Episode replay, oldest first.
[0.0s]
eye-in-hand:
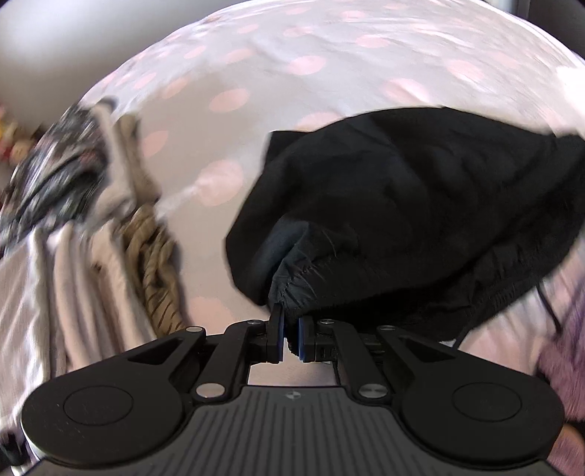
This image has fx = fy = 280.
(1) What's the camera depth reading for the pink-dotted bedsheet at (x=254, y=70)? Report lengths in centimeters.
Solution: about 44.2 cm
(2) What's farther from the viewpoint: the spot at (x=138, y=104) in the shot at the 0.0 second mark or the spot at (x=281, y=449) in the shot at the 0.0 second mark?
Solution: the spot at (x=138, y=104) in the shot at the 0.0 second mark
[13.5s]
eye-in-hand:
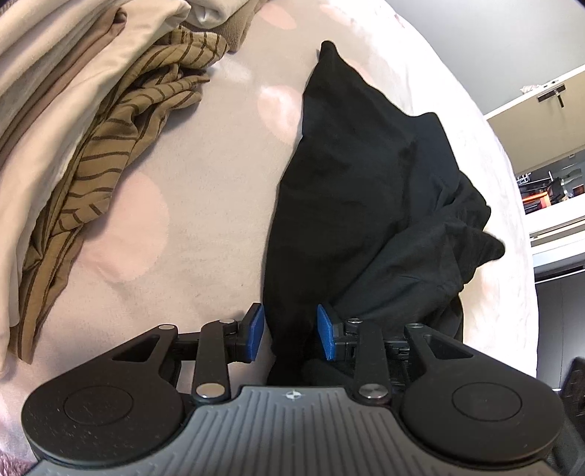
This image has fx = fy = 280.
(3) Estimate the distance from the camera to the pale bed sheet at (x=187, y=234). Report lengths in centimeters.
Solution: about 17.2 cm
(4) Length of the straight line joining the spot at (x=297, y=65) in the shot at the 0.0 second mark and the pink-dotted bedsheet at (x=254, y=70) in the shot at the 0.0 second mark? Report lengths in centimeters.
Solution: about 8.2 cm
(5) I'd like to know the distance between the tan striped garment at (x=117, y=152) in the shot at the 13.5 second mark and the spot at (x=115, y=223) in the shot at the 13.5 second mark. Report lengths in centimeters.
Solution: about 4.4 cm
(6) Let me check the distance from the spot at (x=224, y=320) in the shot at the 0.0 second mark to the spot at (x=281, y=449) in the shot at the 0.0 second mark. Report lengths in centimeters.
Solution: about 22.6 cm
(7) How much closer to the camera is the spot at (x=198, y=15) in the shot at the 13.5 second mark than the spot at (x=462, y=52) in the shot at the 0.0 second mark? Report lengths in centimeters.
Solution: 20.3 cm
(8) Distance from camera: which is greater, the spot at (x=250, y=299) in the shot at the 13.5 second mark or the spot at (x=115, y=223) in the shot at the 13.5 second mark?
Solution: the spot at (x=250, y=299) in the shot at the 13.5 second mark
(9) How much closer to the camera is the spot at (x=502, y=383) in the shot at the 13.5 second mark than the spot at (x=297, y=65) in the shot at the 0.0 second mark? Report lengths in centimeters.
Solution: 37.4 cm
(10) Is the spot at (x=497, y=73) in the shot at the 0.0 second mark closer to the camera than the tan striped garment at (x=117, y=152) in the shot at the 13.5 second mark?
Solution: no
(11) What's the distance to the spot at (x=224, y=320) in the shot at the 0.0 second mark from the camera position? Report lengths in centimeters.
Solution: about 25.5 cm
